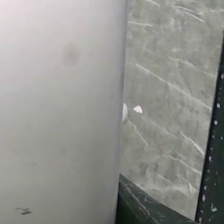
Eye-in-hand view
3D distance between the spot at (88, 99) and the white tube at pixel (14, 105) - 0.7 in
3D distance between the spot at (72, 117) and the spot at (119, 106) - 0.8 in
3D distance between the spot at (133, 90) and the spot at (158, 132) - 2.1 in
3D distance between the spot at (68, 31) and the spot at (209, 165) - 13.6 in
the white tube at pixel (14, 105) z-depth - 3.1 in
nearer to lens (the spot at (72, 117) / the spot at (209, 165)) - the spot at (72, 117)
lens-to-spot at (158, 132) distance - 16.5 in
viewer distance to the spot at (133, 90) - 17.3 in
